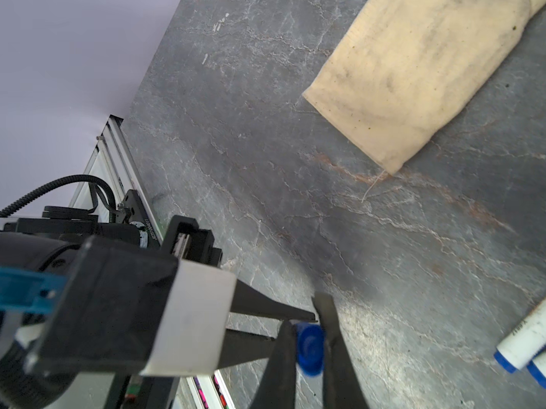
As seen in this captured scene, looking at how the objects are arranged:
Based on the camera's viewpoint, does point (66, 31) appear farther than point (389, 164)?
Yes

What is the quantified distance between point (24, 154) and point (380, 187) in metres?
0.701

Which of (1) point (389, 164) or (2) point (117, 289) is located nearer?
(2) point (117, 289)

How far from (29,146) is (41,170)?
60mm

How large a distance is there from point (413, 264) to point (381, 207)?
0.049 m

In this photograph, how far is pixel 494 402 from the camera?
0.508 ft

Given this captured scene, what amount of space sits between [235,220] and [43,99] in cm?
47.7

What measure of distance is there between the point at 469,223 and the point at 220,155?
0.292 m

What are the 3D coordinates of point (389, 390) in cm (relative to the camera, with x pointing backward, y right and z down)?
(-19.5, 9.0, 13.3)

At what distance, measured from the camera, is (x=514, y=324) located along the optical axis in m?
0.151

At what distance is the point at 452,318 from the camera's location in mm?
172

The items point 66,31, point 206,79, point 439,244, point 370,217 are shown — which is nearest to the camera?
point 439,244

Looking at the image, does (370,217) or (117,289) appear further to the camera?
(370,217)

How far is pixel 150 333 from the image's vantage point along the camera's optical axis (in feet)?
0.259

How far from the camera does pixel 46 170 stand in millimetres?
626

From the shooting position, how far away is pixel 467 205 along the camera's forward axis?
0.563 ft

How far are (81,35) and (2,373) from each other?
566 millimetres

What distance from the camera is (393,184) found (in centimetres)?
20.7

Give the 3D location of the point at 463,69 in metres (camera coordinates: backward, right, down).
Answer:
(-0.170, 0.141, -0.094)

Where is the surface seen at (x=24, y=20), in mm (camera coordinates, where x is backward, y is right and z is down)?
(-451, -388, -275)

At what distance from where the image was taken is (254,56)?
1.106 feet

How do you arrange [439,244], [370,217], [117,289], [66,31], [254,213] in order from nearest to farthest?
[117,289] < [439,244] < [370,217] < [254,213] < [66,31]

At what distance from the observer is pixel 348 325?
0.221 metres
